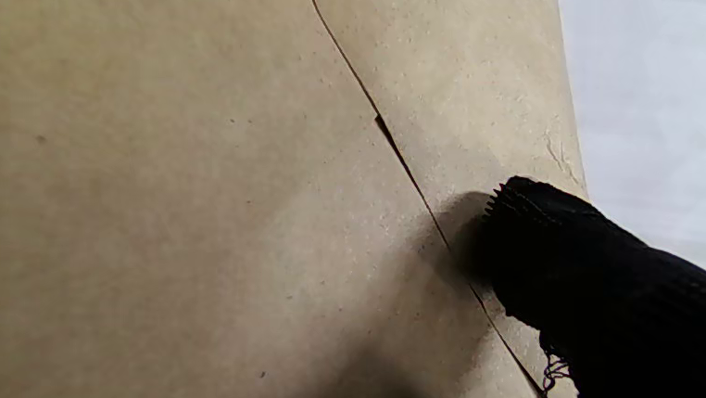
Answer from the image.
<question>What depth does the camera see pixel (683, 147) at?
A: 52.4cm B: 150.3cm C: 254.6cm D: 88.7cm</question>
<answer>A: 52.4cm</answer>
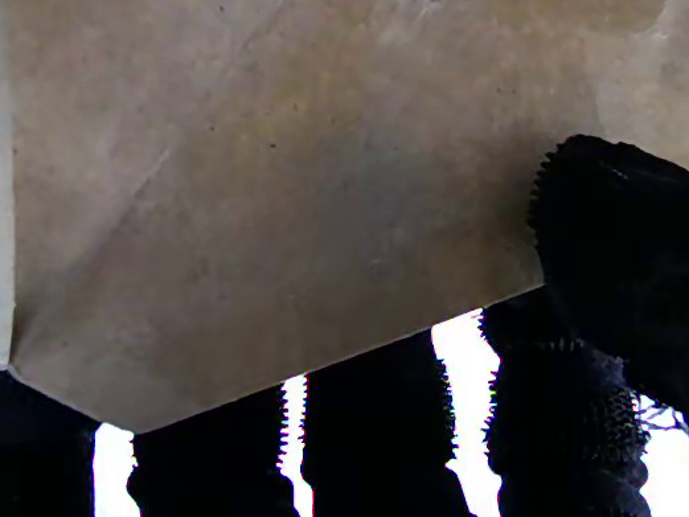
<question>What depth does the camera see pixel (31, 377) at?
A: 4.5cm B: 8.8cm</question>
<answer>B: 8.8cm</answer>
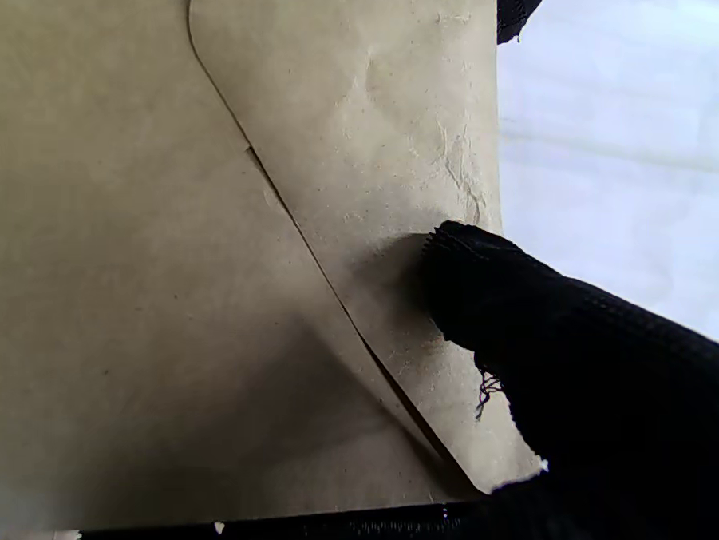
<question>What depth does the camera see pixel (685, 311) at?
A: 53.1cm B: 26.7cm C: 105.6cm</question>
<answer>A: 53.1cm</answer>
